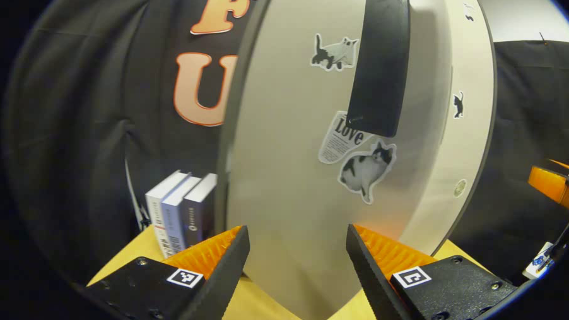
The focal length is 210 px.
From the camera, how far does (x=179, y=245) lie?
1.128ft

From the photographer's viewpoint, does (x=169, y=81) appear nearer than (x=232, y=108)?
No

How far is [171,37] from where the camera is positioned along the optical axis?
613 millimetres

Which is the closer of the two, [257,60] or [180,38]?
[257,60]

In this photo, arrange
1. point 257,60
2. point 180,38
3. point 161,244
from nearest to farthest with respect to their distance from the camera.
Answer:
point 257,60 < point 161,244 < point 180,38

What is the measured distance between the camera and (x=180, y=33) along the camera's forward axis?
610mm

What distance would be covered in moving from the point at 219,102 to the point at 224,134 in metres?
0.47

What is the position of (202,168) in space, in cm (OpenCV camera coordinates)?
(-34.0, 4.6, 78.6)

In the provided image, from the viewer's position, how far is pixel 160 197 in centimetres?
31.6

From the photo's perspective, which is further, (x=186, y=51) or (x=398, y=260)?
(x=186, y=51)

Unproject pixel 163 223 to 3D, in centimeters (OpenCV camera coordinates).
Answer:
(-23.6, 14.8, 32.6)

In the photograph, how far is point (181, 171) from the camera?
795 millimetres

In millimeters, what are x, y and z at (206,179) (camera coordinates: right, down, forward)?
(-176, 54, 431)

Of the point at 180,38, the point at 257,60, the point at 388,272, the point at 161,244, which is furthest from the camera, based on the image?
the point at 180,38

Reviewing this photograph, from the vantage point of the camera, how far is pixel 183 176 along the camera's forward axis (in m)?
0.44

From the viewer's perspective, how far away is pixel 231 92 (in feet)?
0.89

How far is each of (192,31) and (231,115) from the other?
0.69 meters

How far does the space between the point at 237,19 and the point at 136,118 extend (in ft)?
2.05

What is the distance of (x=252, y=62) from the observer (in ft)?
0.82

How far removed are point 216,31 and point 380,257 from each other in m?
0.88

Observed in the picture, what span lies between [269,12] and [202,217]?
40.2 cm

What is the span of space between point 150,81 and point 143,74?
0.05 meters

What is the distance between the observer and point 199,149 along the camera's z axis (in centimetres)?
75.8
